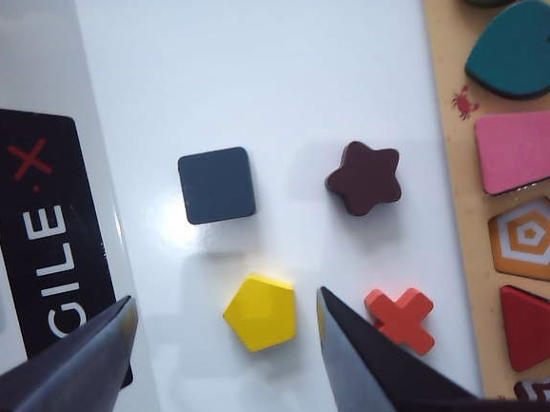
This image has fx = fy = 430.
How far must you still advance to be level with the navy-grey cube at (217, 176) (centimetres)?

7.3cm more.

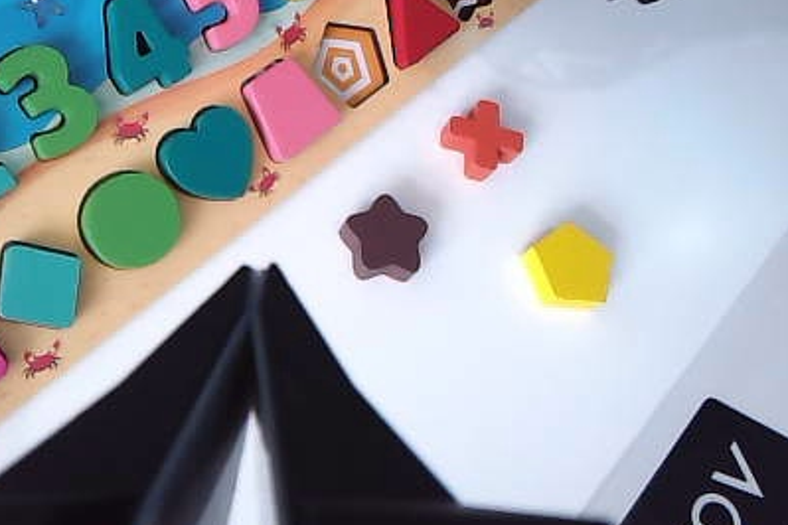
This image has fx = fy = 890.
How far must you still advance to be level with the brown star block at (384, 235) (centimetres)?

18.3cm more.

